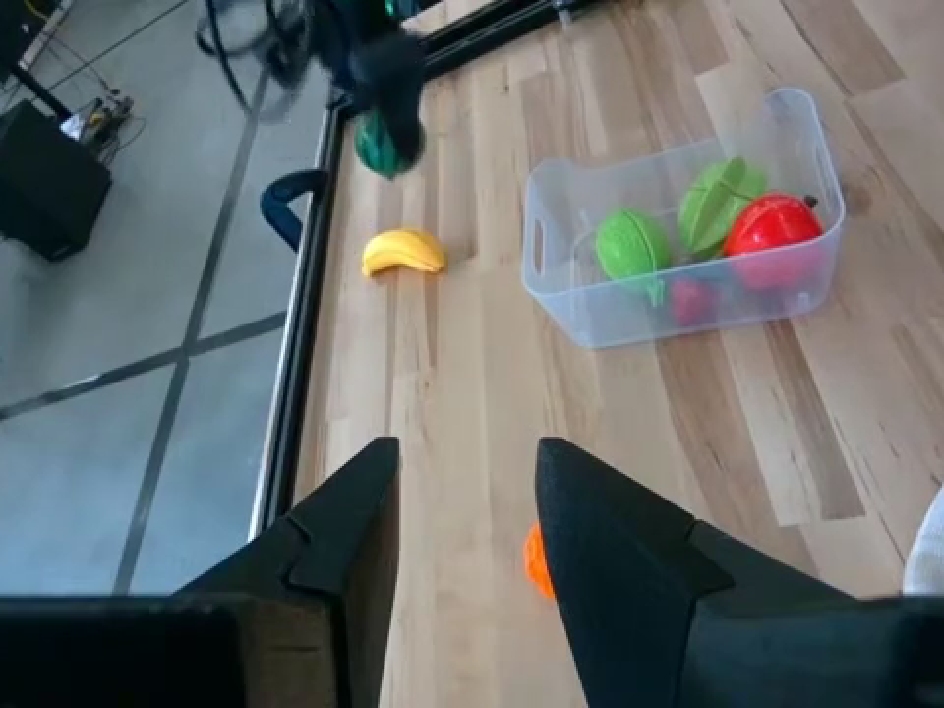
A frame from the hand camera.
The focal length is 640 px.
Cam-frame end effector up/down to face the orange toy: Down
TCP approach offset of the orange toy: 248 millimetres
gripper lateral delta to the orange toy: Right 58 millimetres
